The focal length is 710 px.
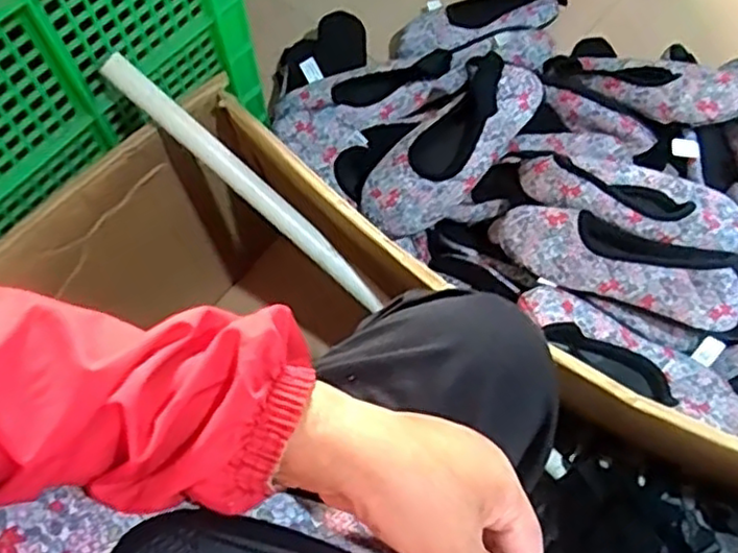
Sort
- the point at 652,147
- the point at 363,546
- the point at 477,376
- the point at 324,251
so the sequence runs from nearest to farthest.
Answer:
the point at 363,546
the point at 477,376
the point at 324,251
the point at 652,147

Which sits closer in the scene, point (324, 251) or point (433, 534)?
point (433, 534)

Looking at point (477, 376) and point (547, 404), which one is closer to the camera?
point (477, 376)

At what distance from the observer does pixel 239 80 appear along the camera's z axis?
2.637 feet

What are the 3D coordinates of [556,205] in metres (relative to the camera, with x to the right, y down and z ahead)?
(0.209, -0.080, 0.774)

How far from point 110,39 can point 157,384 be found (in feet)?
1.41

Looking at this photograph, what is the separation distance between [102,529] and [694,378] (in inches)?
23.61

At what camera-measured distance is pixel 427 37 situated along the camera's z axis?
100.6 cm

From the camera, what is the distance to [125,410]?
297 mm

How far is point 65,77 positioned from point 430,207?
39.2cm

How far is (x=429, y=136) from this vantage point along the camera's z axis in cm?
82.5

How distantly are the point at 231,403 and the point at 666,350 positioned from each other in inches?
22.56

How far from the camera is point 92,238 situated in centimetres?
68.1

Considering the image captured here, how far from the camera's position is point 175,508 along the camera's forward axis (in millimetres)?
352

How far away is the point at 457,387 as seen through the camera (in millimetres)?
405

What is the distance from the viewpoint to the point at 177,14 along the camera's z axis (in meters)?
0.67

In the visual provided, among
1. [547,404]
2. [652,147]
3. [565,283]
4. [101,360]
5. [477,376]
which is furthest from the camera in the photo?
[652,147]

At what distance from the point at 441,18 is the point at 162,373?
84.8 cm

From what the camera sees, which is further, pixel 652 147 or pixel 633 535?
pixel 652 147

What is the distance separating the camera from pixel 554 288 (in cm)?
76.5

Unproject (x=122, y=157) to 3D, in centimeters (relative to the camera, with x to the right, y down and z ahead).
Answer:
(-21.8, -10.6, 64.3)

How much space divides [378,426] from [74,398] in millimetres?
129

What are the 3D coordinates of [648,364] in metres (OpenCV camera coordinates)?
(0.292, 0.092, 0.721)
